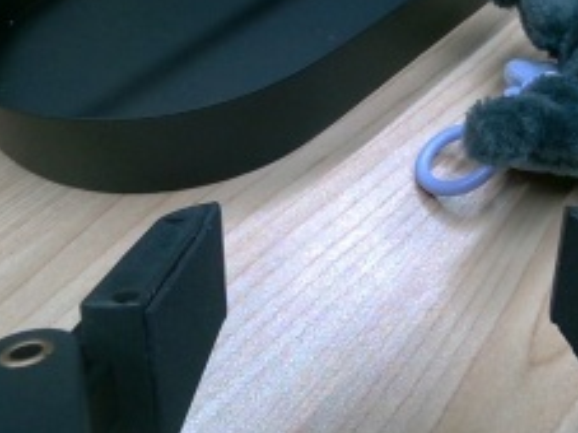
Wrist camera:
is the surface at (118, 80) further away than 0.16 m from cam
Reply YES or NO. YES
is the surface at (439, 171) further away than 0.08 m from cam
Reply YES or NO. YES
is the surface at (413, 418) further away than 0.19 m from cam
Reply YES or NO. NO
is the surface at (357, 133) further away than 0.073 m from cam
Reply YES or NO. YES
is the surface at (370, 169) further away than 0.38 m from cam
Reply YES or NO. NO
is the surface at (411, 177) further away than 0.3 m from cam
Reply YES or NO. NO
